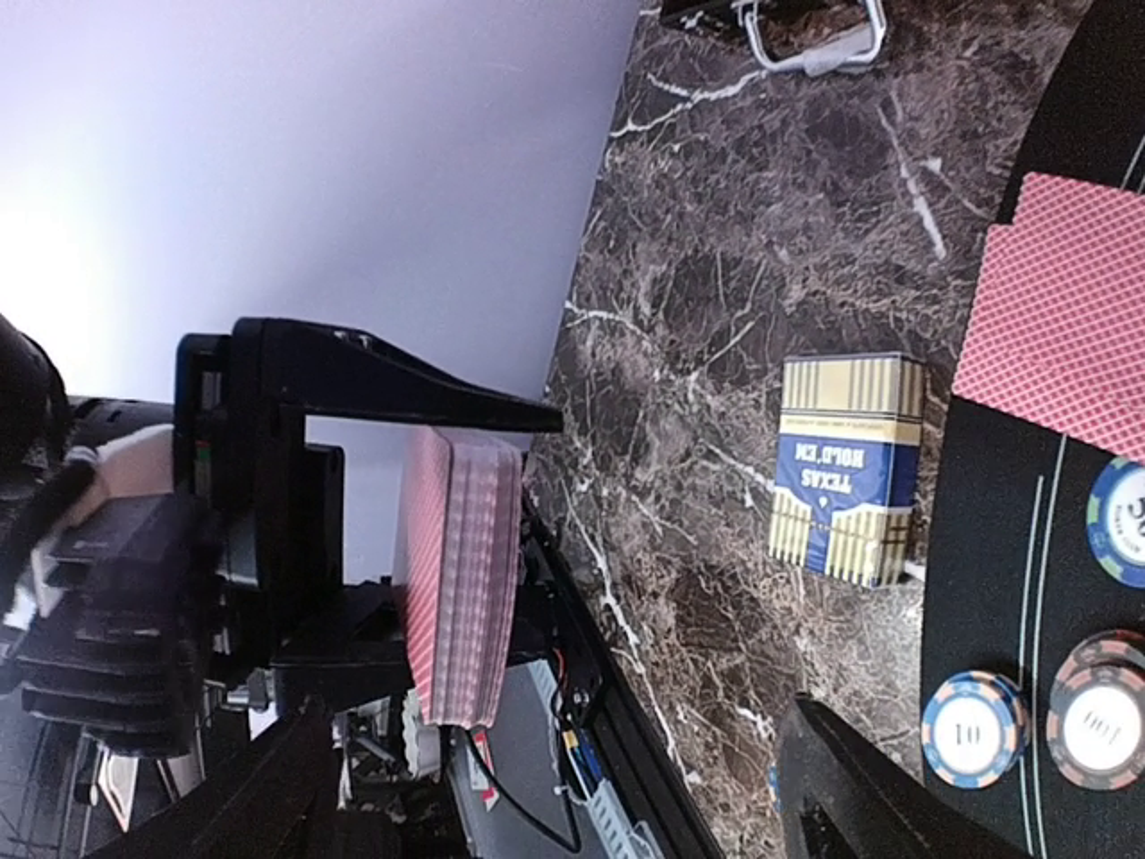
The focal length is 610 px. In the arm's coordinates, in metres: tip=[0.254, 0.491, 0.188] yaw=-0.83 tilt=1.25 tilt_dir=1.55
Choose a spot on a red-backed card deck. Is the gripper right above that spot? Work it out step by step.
Red-backed card deck: pixel (1056, 335)
Going straight down, the gripper lands at: (558, 741)
Offset right in the picture ≈ 0.037 m
Offset up in the picture ≈ 0.092 m
Picture right, in the arm's axes = (cos(yaw), sin(yaw)) = (cos(-0.83), sin(-0.83)) = (0.675, -0.738)
Picture up, in the arm's axes = (-sin(yaw), cos(yaw)) = (0.738, 0.675)
Move = offset right × picture right + offset up × picture up = 0.037 × (0.675, -0.738) + 0.092 × (0.738, 0.675) = (0.093, 0.035) m
Goal = tip + move = (0.254, 0.491) + (0.093, 0.035) = (0.347, 0.526) m
Length of the move = √(0.093² + 0.035²) = 0.099 m
Lined up (within 0.02 m)? 0.099 ≥ 0.02, so no
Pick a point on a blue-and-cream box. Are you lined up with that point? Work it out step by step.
Blue-and-cream box: pixel (852, 407)
Going straight down, the gripper lands at: (558, 741)
Offset right in the picture ≈ -0.052 m (as if seen from straight overhead; perspective puts the point's pixel right of the landing spot)
Offset up in the picture ≈ 0.094 m
Picture right, in the arm's axes = (cos(yaw), sin(yaw)) = (cos(-0.83), sin(-0.83)) = (0.675, -0.738)
Picture up, in the arm's axes = (-sin(yaw), cos(yaw)) = (0.738, 0.675)
Move = offset right × picture right + offset up × picture up = -0.052 × (0.675, -0.738) + 0.094 × (0.738, 0.675) = (0.034, 0.102) m
Goal = tip + move = (0.254, 0.491) + (0.034, 0.102) = (0.288, 0.593) m
Length of the move = √(0.034² + 0.102²) = 0.108 m
Lined up (within 0.02 m)? 0.108 ≥ 0.02, so no
